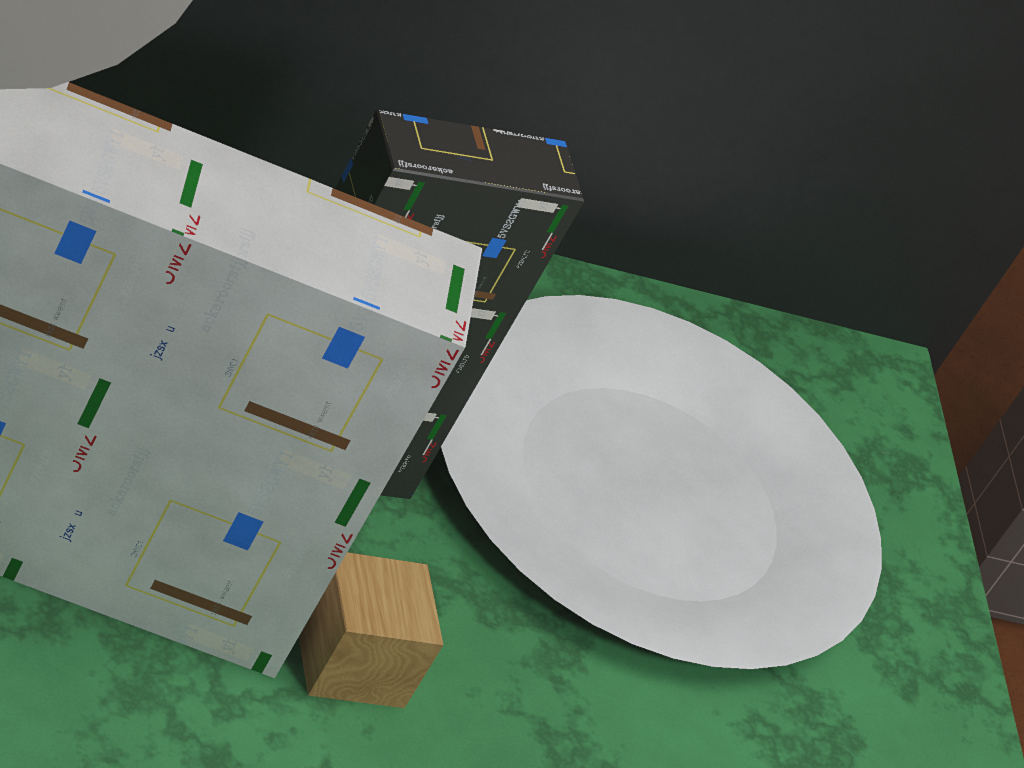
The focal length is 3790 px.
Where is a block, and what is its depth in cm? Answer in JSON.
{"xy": [372, 632], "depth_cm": 146.4}
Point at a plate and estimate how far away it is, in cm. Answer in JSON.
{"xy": [666, 486], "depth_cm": 165.2}
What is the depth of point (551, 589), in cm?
156.0
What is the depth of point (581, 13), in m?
1.635
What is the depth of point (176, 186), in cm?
135.5
